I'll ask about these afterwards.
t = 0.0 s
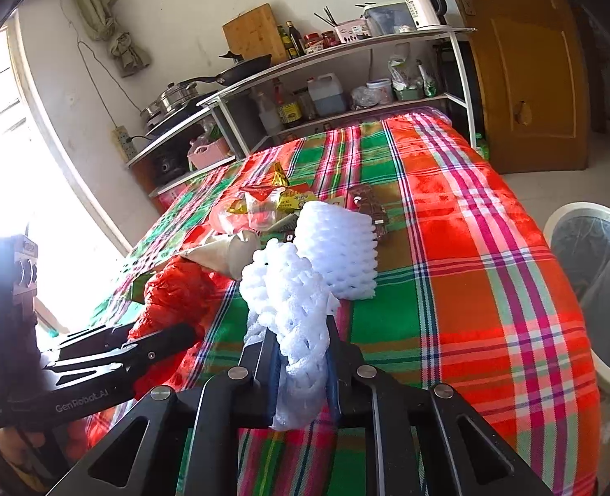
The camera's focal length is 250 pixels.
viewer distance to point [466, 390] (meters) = 0.093
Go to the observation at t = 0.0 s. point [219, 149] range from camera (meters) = 1.061
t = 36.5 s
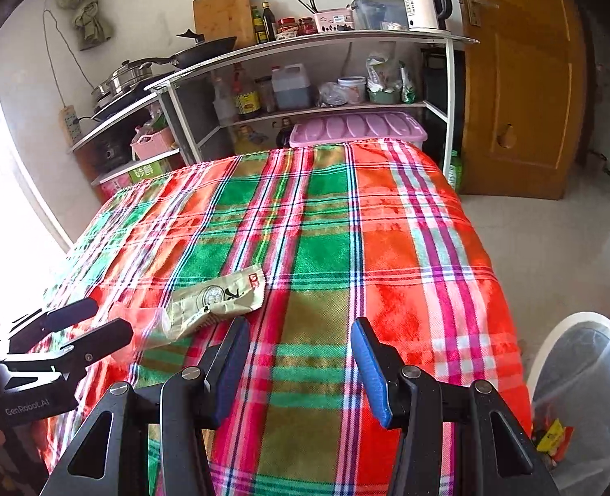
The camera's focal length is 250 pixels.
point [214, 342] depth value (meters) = 0.158
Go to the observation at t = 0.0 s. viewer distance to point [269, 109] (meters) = 1.175
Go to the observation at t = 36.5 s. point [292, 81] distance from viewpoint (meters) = 0.933
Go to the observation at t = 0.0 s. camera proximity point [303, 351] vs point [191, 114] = point [303, 351]
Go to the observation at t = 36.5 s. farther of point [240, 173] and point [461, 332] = point [240, 173]
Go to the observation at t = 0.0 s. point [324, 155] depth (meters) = 0.389
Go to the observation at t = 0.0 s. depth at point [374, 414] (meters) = 0.057
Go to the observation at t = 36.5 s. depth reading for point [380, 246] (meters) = 0.193
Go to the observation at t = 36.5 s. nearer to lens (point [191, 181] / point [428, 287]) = point [428, 287]
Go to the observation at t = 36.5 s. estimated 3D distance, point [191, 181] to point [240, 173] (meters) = 0.089
